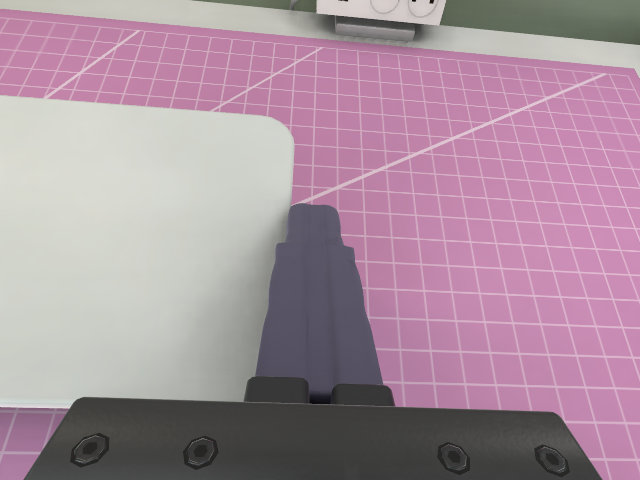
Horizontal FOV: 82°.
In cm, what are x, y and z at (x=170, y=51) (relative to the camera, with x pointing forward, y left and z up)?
(42.4, 17.1, 21.6)

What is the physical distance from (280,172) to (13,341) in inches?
4.76

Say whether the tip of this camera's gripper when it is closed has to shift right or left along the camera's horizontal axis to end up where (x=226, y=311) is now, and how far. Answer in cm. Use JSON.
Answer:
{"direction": "left", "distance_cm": 3.3}

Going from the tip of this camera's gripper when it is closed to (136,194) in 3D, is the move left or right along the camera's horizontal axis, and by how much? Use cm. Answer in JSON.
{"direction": "left", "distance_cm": 7.7}

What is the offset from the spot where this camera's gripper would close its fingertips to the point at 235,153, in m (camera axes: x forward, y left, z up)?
(0.009, 0.037, 0.033)

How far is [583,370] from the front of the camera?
1.008ft

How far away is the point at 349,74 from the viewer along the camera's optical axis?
434mm

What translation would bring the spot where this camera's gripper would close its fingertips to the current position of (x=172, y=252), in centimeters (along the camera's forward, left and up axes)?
(-1.6, 5.7, -1.4)

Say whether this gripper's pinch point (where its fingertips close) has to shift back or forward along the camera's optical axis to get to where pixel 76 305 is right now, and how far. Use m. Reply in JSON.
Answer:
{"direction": "back", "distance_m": 0.029}

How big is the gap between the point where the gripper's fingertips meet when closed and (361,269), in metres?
0.169

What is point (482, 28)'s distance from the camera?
1.787 ft

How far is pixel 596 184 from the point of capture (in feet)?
1.298

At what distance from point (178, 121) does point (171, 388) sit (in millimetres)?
123

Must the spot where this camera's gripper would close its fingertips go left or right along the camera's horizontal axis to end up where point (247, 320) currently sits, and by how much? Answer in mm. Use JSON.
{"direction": "left", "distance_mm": 25}

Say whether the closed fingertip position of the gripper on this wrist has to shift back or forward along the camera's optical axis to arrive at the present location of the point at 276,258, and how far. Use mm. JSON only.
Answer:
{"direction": "back", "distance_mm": 47}

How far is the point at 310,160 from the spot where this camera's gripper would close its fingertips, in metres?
0.220

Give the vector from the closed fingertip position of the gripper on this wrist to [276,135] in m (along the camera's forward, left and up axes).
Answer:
(0.016, 0.018, 0.043)

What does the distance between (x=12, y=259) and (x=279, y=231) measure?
0.104 metres

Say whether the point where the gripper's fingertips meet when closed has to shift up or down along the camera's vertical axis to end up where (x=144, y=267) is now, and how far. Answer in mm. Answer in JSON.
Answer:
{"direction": "down", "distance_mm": 20}

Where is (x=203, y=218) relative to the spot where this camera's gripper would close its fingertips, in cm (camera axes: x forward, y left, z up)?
(-0.8, 4.7, 0.1)
